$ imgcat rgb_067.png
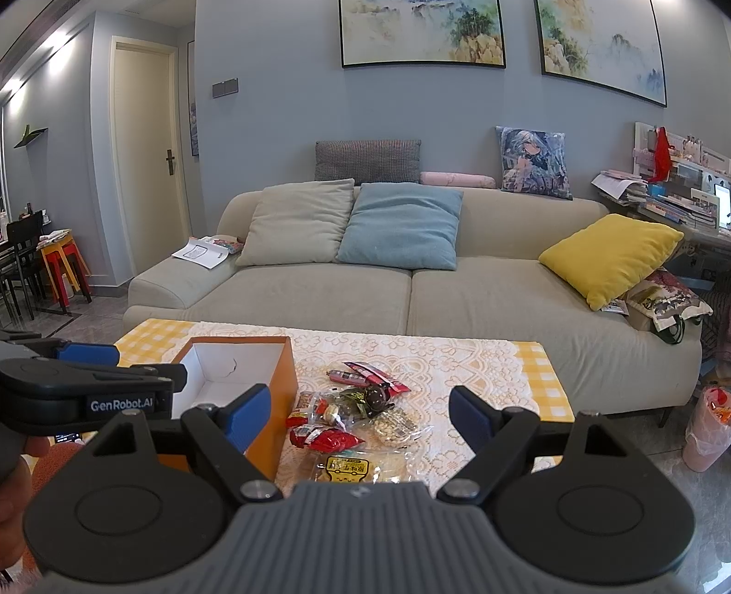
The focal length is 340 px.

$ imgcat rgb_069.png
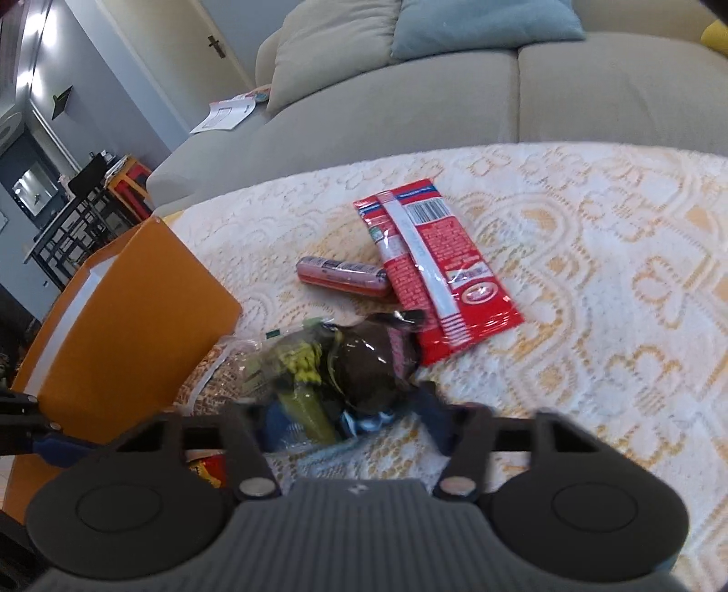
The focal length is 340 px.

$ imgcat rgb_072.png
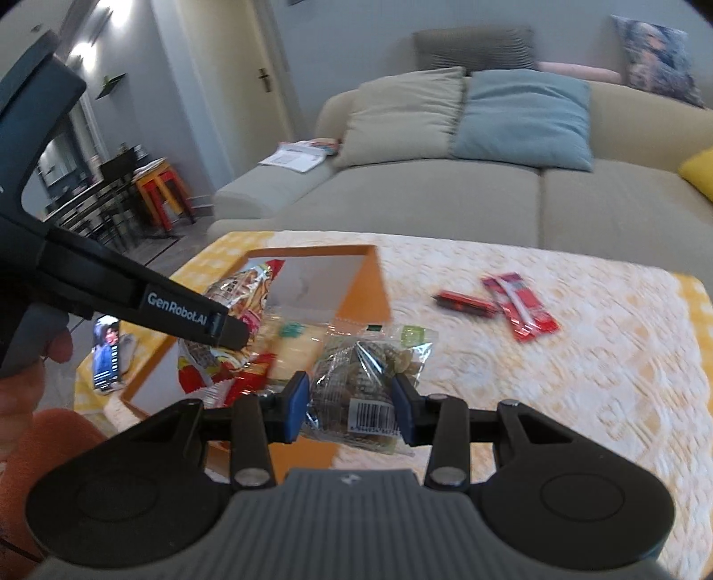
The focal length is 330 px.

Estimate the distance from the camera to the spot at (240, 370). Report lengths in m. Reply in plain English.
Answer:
It's about 0.20 m away.
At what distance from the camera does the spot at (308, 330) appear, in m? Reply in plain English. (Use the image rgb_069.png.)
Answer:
The camera is 0.15 m from the spot at (308, 330).
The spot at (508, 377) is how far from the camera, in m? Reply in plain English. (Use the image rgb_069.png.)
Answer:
The camera is 0.16 m from the spot at (508, 377).
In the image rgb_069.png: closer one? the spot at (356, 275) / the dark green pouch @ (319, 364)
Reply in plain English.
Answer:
The dark green pouch @ (319, 364).
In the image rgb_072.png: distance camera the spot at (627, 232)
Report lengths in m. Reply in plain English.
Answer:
It's about 0.49 m away.
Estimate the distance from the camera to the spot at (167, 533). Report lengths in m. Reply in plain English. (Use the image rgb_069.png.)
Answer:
Its depth is about 0.04 m.
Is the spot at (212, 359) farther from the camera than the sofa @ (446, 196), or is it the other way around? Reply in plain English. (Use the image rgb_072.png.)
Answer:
My answer is the sofa @ (446, 196).
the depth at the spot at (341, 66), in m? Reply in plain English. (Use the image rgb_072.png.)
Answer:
About 1.34 m from the camera.
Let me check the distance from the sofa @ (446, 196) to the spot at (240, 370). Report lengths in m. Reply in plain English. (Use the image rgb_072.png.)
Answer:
Around 0.70 m, point to point.
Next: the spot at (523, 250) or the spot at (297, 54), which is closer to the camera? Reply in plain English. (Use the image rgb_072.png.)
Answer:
The nearer one is the spot at (523, 250).
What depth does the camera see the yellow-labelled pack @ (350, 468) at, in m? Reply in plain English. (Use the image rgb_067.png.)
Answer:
0.42 m or so.
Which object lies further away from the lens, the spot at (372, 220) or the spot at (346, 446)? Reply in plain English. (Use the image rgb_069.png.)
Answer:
The farther one is the spot at (372, 220).
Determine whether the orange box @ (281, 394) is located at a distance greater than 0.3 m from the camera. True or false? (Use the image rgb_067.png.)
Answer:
True
